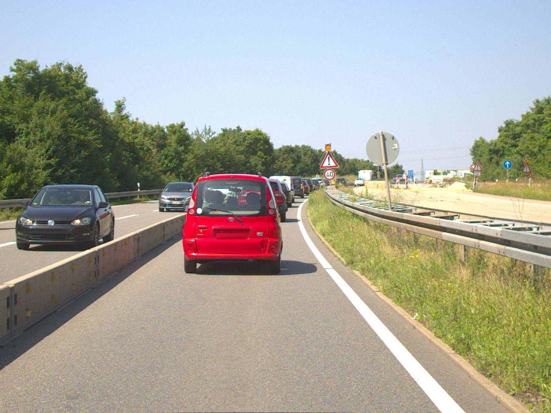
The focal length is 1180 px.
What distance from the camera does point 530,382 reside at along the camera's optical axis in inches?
326

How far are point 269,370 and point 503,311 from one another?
2.81 metres

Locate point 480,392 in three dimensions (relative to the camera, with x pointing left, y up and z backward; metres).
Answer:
(-1.51, -1.36, -8.73)

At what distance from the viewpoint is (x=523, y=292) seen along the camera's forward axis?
1226cm

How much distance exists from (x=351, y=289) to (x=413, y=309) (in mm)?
3063

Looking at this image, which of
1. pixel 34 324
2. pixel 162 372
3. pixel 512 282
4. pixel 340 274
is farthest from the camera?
pixel 340 274

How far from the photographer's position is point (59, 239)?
2654 centimetres

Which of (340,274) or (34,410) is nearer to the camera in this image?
(34,410)

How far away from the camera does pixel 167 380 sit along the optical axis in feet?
29.9

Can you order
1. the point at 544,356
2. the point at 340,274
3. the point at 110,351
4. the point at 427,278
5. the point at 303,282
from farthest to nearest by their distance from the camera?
the point at 340,274 > the point at 303,282 > the point at 427,278 > the point at 110,351 > the point at 544,356

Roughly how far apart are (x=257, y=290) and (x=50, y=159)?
50100 mm

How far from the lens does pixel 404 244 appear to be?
21748mm

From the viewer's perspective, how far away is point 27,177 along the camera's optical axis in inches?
2369

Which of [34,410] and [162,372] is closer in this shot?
[34,410]

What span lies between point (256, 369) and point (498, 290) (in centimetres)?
381

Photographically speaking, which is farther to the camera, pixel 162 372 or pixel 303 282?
pixel 303 282

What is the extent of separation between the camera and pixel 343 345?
36.5 ft

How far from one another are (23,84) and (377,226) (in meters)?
49.7

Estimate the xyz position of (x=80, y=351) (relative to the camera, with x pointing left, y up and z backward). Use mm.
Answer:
(1770, -1310, -10689)

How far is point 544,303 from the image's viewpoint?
11290 millimetres

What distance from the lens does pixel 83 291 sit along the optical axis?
14703 mm

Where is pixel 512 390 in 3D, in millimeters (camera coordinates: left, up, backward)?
(-1652, -1274, -8246)

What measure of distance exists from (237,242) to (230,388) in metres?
10.00
